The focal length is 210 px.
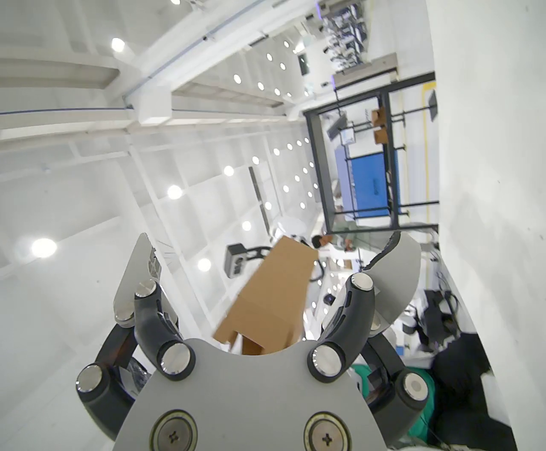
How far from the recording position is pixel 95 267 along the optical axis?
2.66 m

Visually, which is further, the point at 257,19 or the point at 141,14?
the point at 141,14

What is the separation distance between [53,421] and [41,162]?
3.06 metres

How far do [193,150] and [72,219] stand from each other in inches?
86.96

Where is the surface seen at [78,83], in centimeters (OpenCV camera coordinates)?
(-254.6, -187.5, 274.7)

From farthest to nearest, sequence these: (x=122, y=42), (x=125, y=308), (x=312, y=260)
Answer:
(x=122, y=42) > (x=312, y=260) > (x=125, y=308)

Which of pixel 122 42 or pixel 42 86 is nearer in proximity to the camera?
pixel 42 86

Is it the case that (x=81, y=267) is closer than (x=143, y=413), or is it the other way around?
(x=143, y=413)

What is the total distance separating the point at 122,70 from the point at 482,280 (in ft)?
13.71

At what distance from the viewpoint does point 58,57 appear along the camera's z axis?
7.543ft

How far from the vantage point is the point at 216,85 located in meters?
3.95

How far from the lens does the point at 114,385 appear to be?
64 mm

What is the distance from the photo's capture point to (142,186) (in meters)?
3.26

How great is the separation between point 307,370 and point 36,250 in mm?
3405

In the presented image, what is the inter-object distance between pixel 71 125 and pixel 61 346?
2647 millimetres

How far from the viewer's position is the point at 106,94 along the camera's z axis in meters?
3.01

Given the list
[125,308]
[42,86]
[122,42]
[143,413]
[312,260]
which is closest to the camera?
[143,413]

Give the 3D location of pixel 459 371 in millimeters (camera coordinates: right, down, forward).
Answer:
(841, 646, 772)

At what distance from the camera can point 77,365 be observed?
2348 mm

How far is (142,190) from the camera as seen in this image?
325.0 cm

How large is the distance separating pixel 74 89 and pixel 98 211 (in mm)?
1762

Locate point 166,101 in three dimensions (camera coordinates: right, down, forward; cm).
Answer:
(-148.3, -180.9, 318.8)

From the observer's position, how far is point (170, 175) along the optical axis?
11.892 feet
